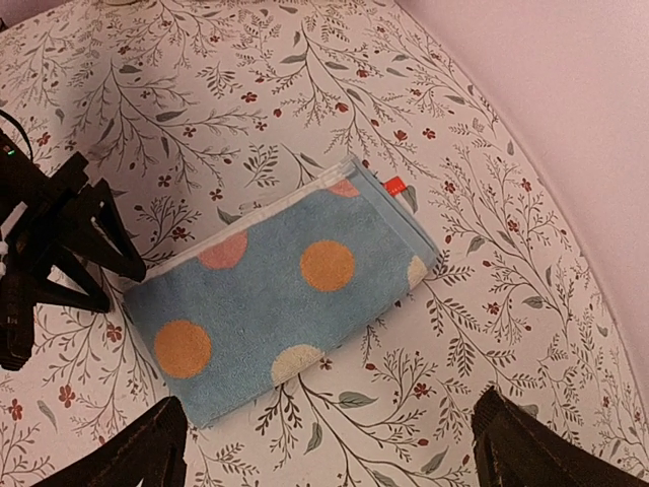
<question>Which way in the image, up or down, should the robot move the red tag at <395, 185> to put it at the blue towel at <246, 308>? Return JSON.</question>
<answer>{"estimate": "down"}</answer>
<question>So, are my fingers currently left of the red tag at <395, 185>? Return JSON.</question>
<answer>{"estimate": true}</answer>
<question>Determine whether the blue towel at <246, 308> lies to the right or left of the gripper in image coordinates. Return JSON.</question>
<answer>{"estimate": "left"}</answer>
